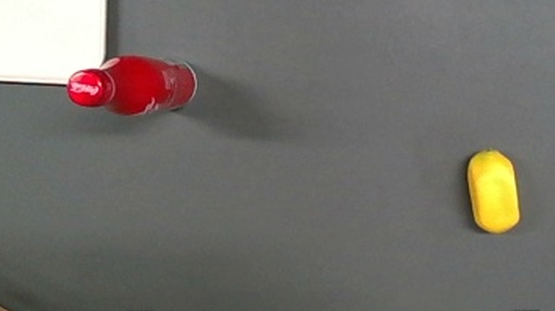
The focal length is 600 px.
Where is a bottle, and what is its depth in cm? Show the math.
Position in the image: (130, 85)
Endpoints: (132, 57), (132, 114)
Size in pixels = 114 - 57 = 57 px
Physical size ≈ 4.9 cm
Distance from the camera = focal length × physical size / size in pixels = 600 × 4.9 / 57 = 51.6 cm
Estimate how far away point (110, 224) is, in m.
0.628
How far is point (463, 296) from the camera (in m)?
0.632
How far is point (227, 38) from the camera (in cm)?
61.4
